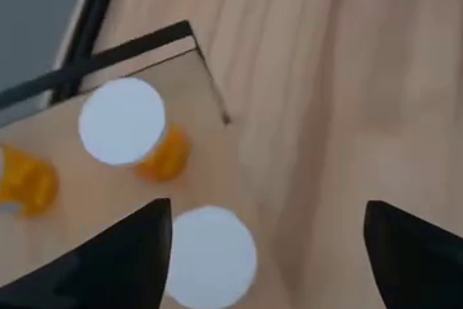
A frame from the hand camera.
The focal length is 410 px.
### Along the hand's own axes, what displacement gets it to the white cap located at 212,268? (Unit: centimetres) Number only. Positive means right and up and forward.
[-2.2, -5.3, +5.3]

